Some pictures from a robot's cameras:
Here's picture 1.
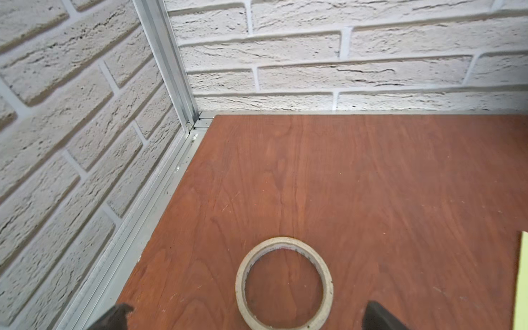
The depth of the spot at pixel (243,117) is 46 cm.
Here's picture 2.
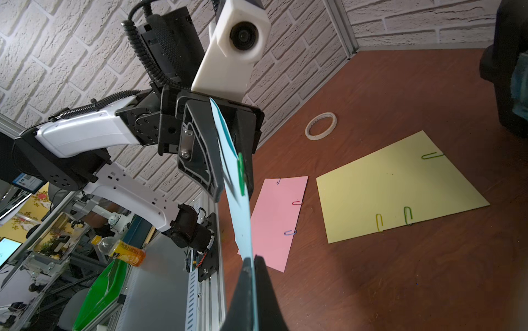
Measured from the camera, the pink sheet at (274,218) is 46 cm away.
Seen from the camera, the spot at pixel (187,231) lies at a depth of 51 cm.
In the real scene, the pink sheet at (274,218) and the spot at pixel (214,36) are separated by 39 cm, point to point.
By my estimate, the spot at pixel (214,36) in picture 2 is 15 cm from the camera.
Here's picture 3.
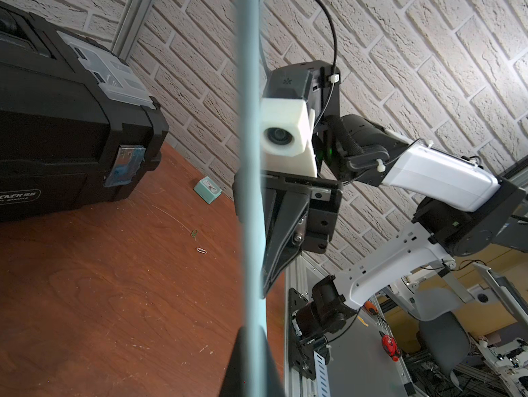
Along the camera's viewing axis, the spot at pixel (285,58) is 61 cm out.
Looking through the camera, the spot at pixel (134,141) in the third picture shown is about 33 cm away.
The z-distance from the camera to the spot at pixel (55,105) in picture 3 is 23 cm.
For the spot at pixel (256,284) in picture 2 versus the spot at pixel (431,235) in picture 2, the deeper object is the spot at pixel (431,235) in picture 2.
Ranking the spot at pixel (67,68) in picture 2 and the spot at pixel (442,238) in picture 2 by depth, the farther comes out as the spot at pixel (67,68) in picture 2.
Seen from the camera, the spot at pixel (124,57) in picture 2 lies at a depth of 58 cm.
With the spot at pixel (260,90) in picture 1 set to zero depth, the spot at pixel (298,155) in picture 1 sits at -11 cm.
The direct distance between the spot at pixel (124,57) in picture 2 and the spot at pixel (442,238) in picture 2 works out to 83 cm.
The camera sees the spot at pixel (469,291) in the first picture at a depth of 22 cm.
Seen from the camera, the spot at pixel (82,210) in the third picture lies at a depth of 35 cm.
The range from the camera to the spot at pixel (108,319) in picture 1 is 8 cm.
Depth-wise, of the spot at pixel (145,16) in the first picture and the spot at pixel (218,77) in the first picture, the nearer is the spot at pixel (145,16) in the first picture.
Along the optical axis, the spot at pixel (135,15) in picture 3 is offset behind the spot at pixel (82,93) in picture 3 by 30 cm.
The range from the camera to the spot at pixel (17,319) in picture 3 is 23 cm.
